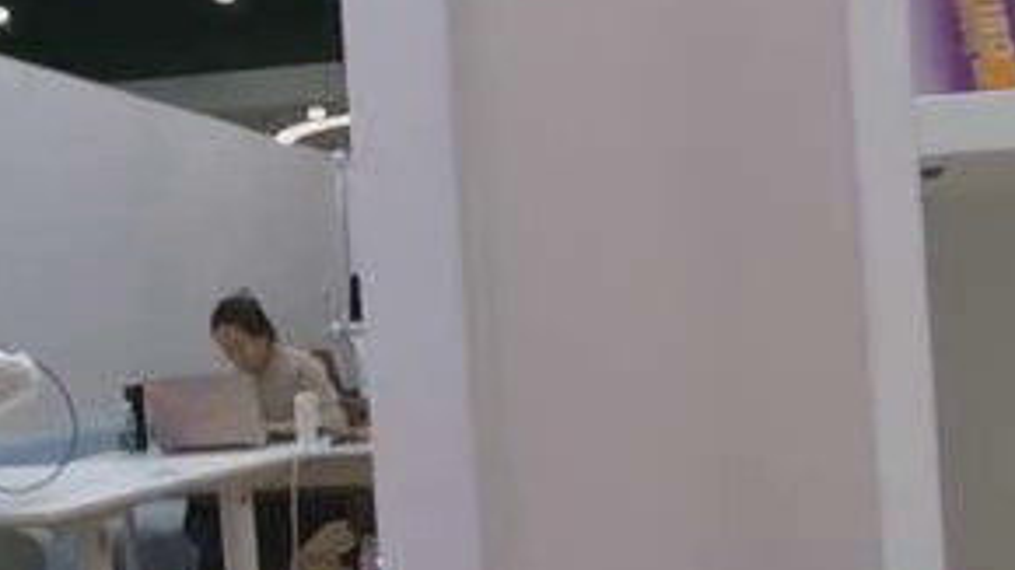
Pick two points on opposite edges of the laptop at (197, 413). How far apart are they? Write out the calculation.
Real size ≈ 33.5 cm
Opposite edges: (149, 417), (258, 408)
Apparent size = √((258 - 149)² + (417 - 408)²) = 109 px
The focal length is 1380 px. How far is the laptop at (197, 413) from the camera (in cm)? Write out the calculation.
Depth = focal length · real size / apparent size = 1380 · 33.5 / 109 = 424.1 cm
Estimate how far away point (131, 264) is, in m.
5.243
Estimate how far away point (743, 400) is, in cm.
66.4
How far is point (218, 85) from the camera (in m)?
6.380
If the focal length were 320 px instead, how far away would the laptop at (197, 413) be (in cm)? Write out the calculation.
Depth = focal length · real size / apparent size = 320 · 33.5 / 109 = 98.3 cm
